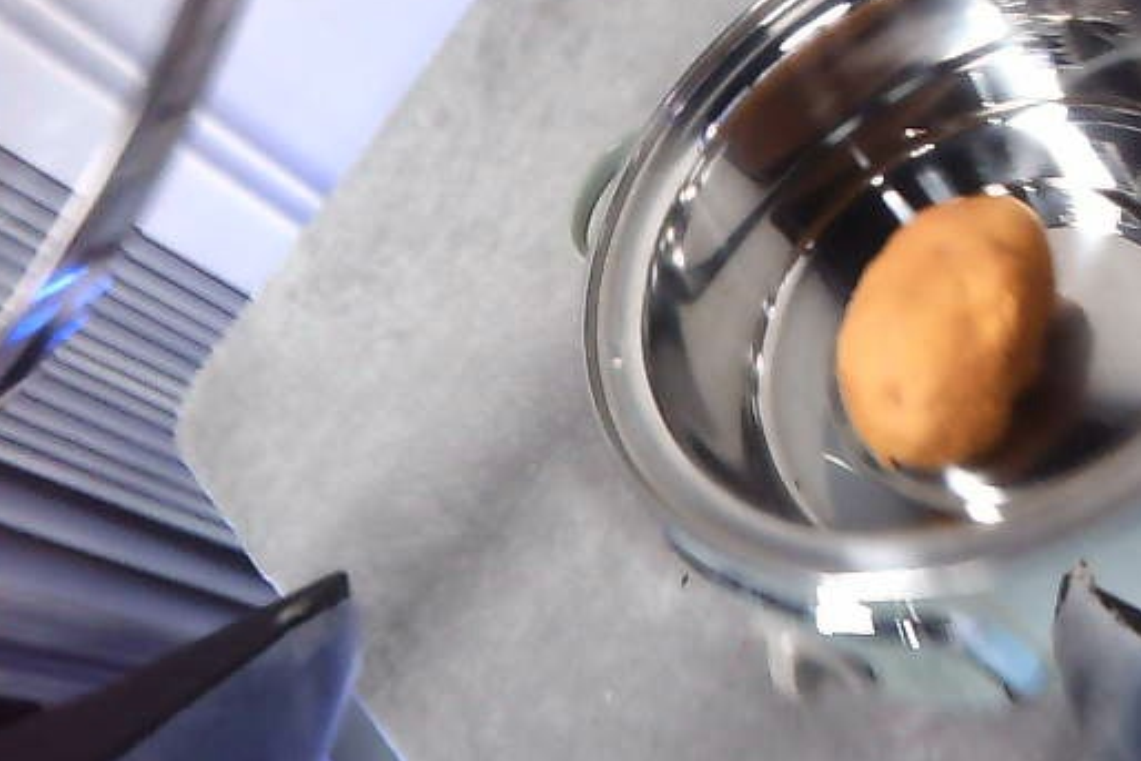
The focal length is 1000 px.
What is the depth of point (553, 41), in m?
0.694
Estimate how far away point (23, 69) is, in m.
1.126
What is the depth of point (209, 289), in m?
1.406
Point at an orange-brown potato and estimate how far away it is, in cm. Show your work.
Position in the image: (946, 320)
Edges: (945, 203), (945, 464)
Size in pixels = 464 - 203 = 261 px
Real size ≈ 8.5 cm
Depth = focal length * real size / size in pixels = 1000 * 8.5 / 261 = 32.6 cm
